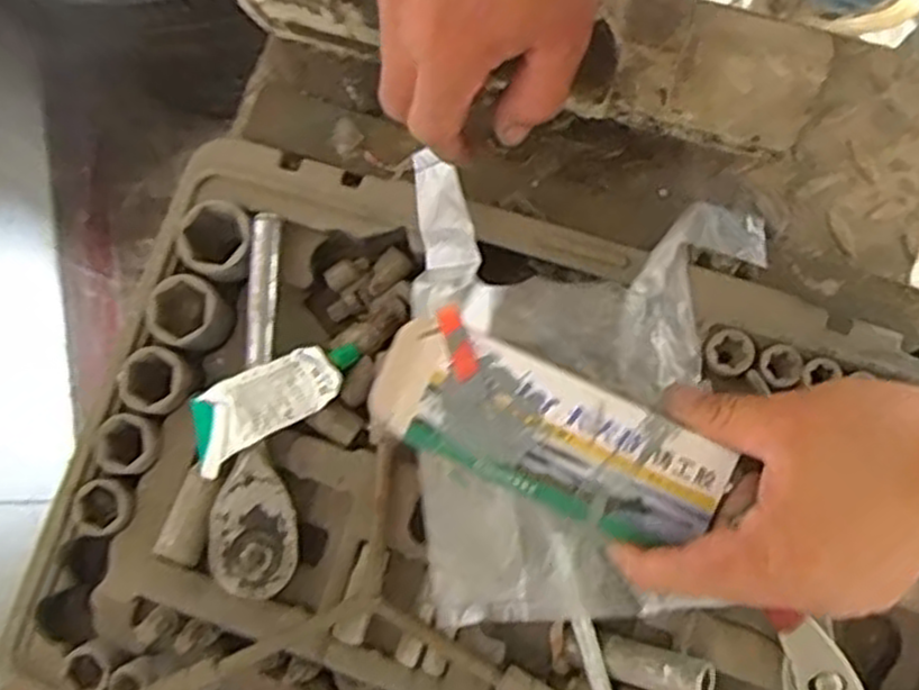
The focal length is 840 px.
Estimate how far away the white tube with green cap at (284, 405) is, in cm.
44.9
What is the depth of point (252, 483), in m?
0.433
